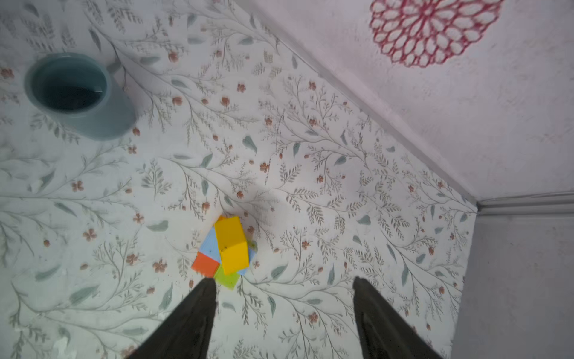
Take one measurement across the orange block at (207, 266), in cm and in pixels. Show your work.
True size ≈ 2.9 cm
Edge pixels: (194, 260), (215, 271)
Apparent size = √((215 - 194)² + (271 - 260)²) = 24 px
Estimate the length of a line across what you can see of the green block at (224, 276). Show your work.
True size ≈ 3.0 cm
Edge pixels: (215, 272), (236, 282)
Apparent size = √((236 - 215)² + (282 - 272)²) = 23 px
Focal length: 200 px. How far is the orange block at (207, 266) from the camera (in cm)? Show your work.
Distance from the camera = focal length · true size / apparent size = 200 · 2.9 / 24 = 24.2 cm
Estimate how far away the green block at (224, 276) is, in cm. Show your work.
Distance from the camera = focal length · true size / apparent size = 200 · 3.0 / 23 = 26.1 cm
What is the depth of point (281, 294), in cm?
31.4
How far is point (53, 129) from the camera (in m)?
0.271
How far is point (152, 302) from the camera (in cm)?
26.3
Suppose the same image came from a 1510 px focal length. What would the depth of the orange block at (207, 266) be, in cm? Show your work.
Distance from the camera = focal length · true size / apparent size = 1510 · 2.9 / 24 = 182.5 cm
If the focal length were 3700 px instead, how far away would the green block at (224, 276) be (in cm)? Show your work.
Distance from the camera = focal length · true size / apparent size = 3700 · 3.0 / 23 = 482.6 cm
